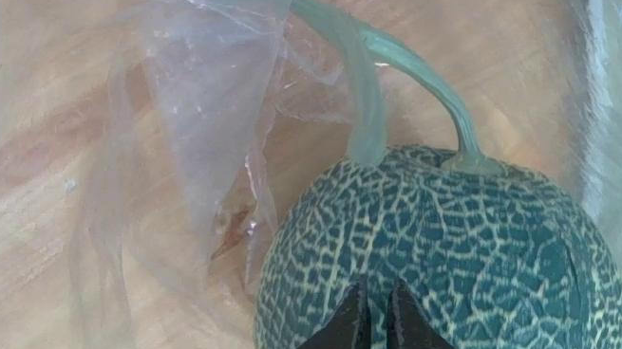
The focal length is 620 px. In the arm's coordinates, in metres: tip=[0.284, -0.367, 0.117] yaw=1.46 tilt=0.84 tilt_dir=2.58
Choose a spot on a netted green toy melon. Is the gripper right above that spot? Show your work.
Netted green toy melon: at (480, 250)
Spot straight below the gripper: (264, 226)
Offset right in the image ≈ 0.024 m
Offset up in the image ≈ 0.010 m (measured in the arm's xy plane; from this camera angle, the point appears below the landing spot)
Image right, in the arm's axes = (cos(yaw), sin(yaw)) = (cos(1.46), sin(1.46)) = (0.111, 0.994)
Image up, in the arm's axes = (-sin(yaw), cos(yaw)) = (-0.994, 0.111)
Move = offset right · image right + offset up · image up = 0.024 · (0.111, 0.994) + 0.010 · (-0.994, 0.111) = (-0.007, 0.025) m
Goal = tip + move = (0.284, -0.367) + (-0.007, 0.025) = (0.277, -0.342) m
Distance to move = √((-0.007)² + 0.025²) = 0.026 m
Lined up (within 0.02 m)? 0.026 ≥ 0.02, so no
